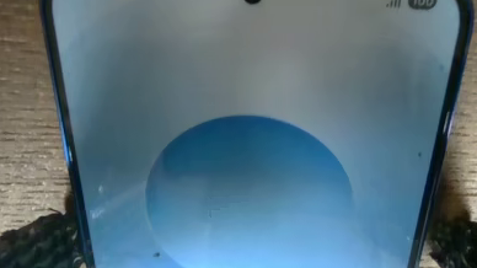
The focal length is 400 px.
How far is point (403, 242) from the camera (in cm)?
9.0
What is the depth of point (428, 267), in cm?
10.3
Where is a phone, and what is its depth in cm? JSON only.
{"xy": [258, 76], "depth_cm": 7.6}
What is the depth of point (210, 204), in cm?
8.6
